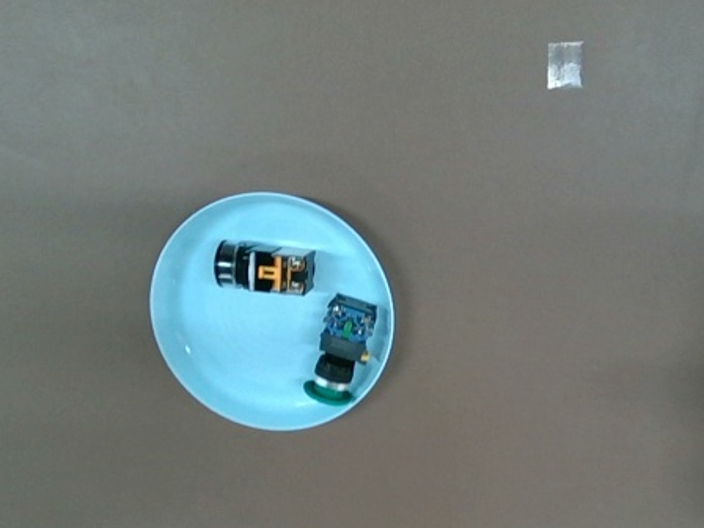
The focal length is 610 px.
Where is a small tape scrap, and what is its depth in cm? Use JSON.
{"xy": [566, 65], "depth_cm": 40.9}
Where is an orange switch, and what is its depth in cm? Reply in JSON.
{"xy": [260, 269], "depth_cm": 42.7}
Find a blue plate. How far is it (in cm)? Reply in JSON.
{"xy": [211, 362], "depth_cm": 48.4}
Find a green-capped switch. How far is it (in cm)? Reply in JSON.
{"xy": [344, 346], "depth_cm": 44.6}
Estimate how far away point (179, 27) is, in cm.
41.7
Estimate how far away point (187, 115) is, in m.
0.435
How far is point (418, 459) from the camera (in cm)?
50.3
